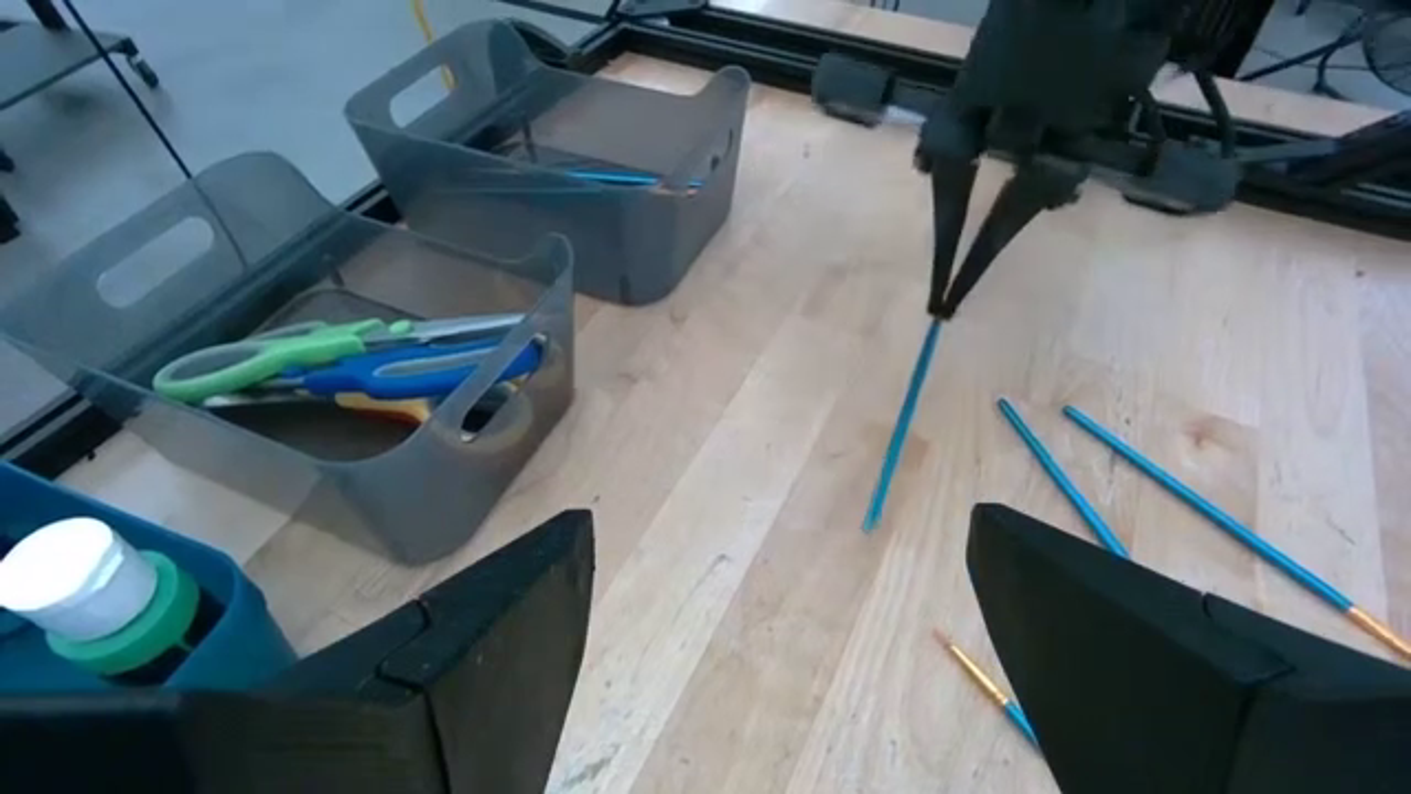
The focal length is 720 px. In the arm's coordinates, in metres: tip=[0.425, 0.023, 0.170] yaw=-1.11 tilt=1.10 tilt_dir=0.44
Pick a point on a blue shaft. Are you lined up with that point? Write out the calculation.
Blue shaft: at (896, 442)
Spot straight below the gripper: below the image
Offset right in the image ≈ 0.083 m
Offset up in the image ≈ 0.153 m
Image right, in the arm's axes = (cos(yaw), sin(yaw)) = (cos(-1.11), sin(-1.11)) = (0.445, -0.896)
Image up, in the arm's axes = (-sin(yaw), cos(yaw)) = (0.896, 0.445)
Move = offset right * image right + offset up * image up = 0.083 * (0.445, -0.896) + 0.153 * (0.896, 0.445) = (0.174, -0.006) m
Goal = tip + move = (0.425, 0.023) + (0.174, -0.006) = (0.599, 0.017) m
Length of the move = sqrt(0.174^2 + (-0.006)^2) = 0.174 m
Lined up (within 0.02 m)? 0.174 >= 0.02, so no
